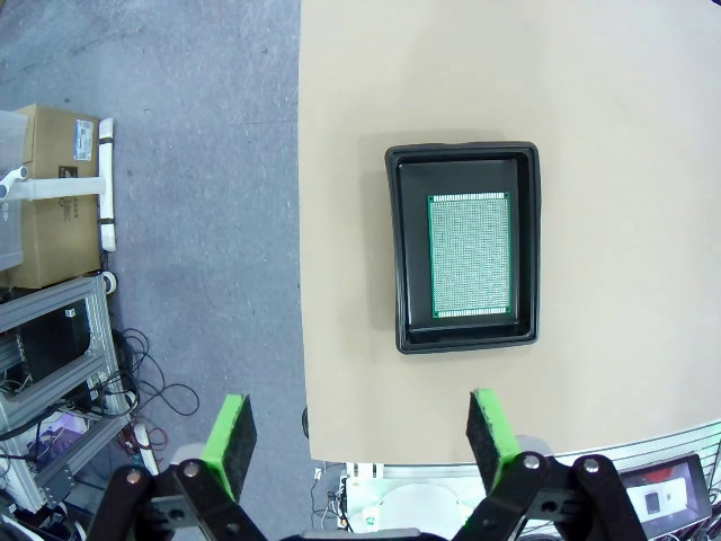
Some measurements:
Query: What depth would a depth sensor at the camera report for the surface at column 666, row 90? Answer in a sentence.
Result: I'd say 32.9 centimeters.
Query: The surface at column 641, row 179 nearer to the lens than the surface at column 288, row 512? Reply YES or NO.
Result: YES
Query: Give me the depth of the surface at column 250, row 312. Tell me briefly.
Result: Estimated at 135.2 centimeters.
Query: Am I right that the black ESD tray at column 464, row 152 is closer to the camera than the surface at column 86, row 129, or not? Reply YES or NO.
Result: YES
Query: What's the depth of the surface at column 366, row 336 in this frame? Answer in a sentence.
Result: I'd estimate 40.7 centimeters.
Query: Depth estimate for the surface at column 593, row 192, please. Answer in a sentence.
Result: I'd say 36.2 centimeters.
